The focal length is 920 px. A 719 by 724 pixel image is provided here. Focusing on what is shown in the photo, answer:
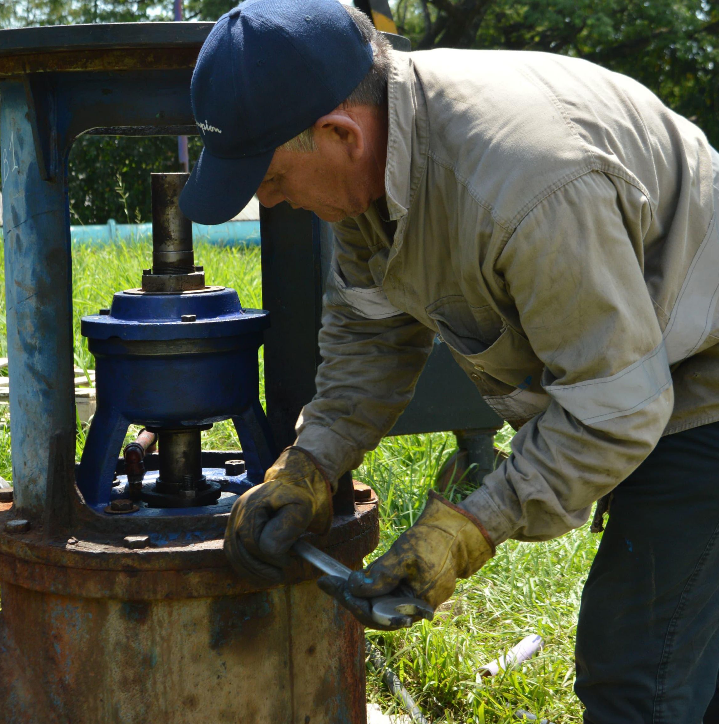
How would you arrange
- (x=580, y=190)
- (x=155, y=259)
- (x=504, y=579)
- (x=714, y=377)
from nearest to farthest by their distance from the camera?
(x=580, y=190) → (x=714, y=377) → (x=155, y=259) → (x=504, y=579)

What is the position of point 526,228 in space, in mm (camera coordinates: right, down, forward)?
(245, -195, 1350)

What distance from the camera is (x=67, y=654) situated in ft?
5.70

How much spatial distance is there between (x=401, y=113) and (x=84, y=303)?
13.3ft

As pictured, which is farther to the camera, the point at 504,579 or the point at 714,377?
the point at 504,579

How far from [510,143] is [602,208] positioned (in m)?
0.17

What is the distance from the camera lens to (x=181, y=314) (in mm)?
1857

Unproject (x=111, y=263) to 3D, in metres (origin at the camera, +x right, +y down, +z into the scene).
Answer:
(-1.63, -0.65, 6.07)

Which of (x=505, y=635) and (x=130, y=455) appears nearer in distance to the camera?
(x=130, y=455)

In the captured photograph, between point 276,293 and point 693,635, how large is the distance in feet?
3.63

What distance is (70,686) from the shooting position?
1.74m

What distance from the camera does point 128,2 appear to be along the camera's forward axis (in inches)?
771

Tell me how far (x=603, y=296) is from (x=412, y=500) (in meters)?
2.29

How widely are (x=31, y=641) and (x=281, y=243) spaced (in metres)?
0.97

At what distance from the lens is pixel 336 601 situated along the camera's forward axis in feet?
5.96

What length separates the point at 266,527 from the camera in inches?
66.1

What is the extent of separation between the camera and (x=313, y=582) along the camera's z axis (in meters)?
1.82

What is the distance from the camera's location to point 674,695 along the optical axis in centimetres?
167

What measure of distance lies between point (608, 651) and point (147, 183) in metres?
13.5

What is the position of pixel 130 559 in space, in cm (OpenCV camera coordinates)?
(-41, 36, 166)

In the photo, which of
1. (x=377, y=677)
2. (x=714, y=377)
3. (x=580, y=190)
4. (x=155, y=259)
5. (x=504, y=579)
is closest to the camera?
(x=580, y=190)

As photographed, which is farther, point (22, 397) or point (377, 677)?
point (377, 677)

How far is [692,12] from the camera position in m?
17.5
